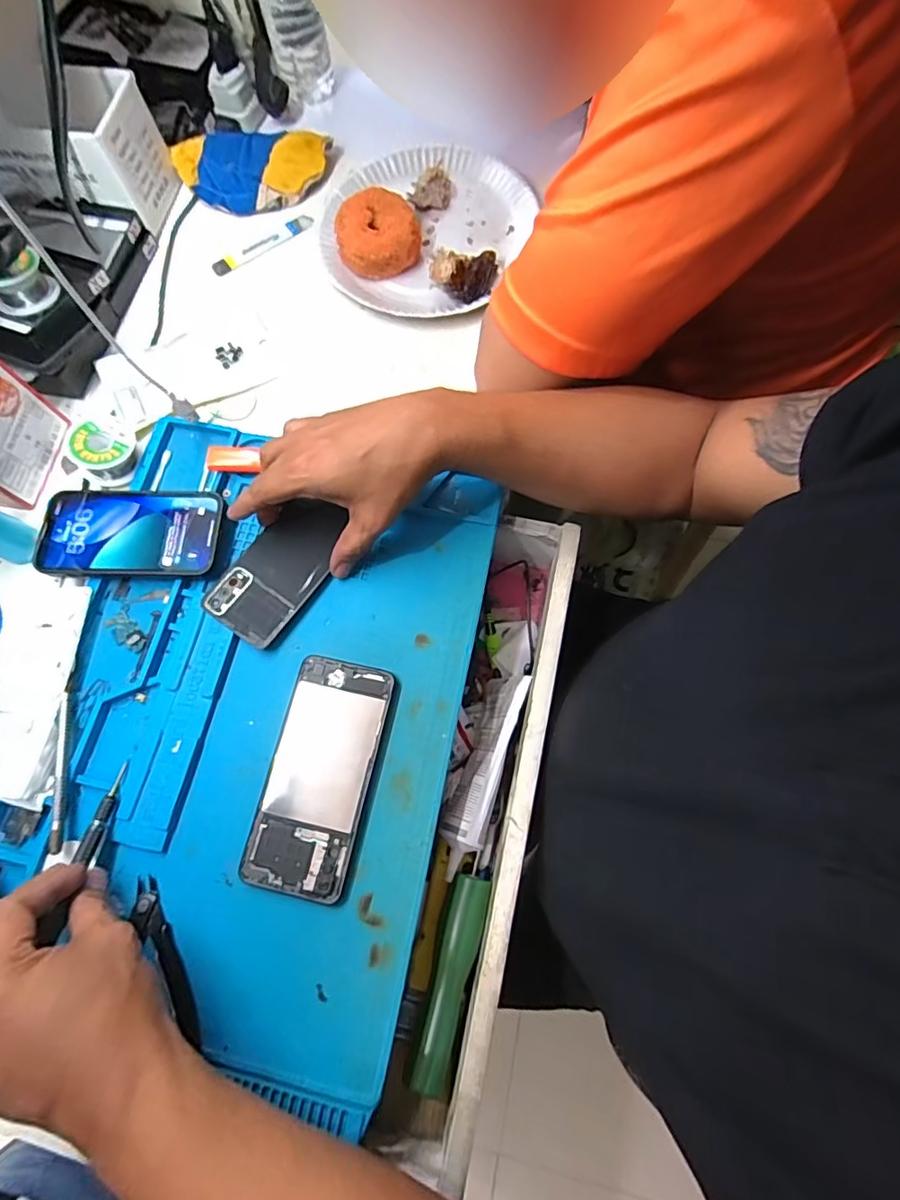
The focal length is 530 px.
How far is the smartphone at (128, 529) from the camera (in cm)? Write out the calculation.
Opposite edges: (39, 532), (219, 535)
Actual size parallel to the image plane ≈ 14.9 cm
Size in pixels = √((219 - 39)² + (535 - 532)²) = 180 px
Distance from the camera = focal length · actual size / size in pixels = 530 · 14.9 / 180 = 43.9 cm
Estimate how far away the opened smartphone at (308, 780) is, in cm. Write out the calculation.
Opposite edges: (347, 663), (286, 894)
Actual size parallel to the image plane ≈ 17.3 cm
Size in pixels = √((347 - 286)² + (894 - 663)²) = 239 px
Distance from the camera = focal length · actual size / size in pixels = 530 · 17.3 / 239 = 38.4 cm
